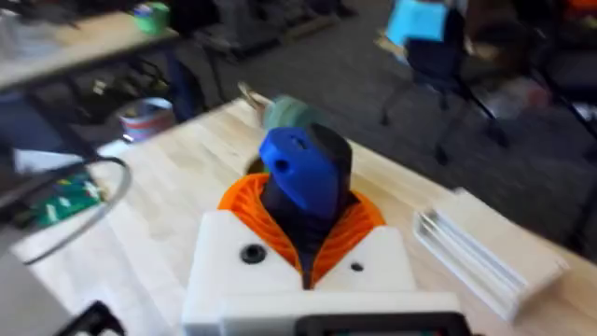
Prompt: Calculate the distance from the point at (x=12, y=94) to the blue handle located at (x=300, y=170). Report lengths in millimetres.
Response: Around 1327mm

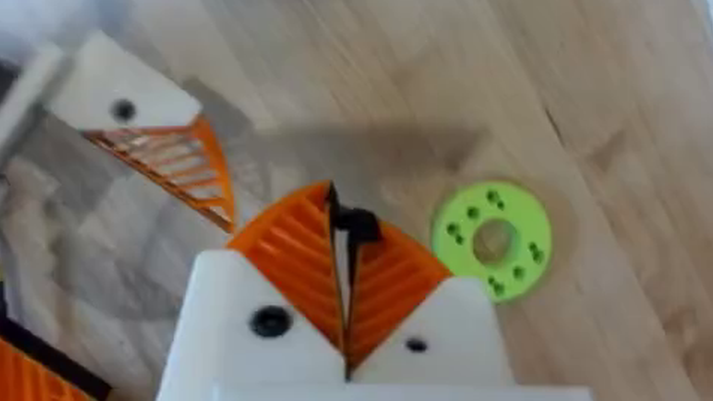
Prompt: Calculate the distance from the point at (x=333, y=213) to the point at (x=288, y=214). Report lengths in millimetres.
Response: Around 15mm

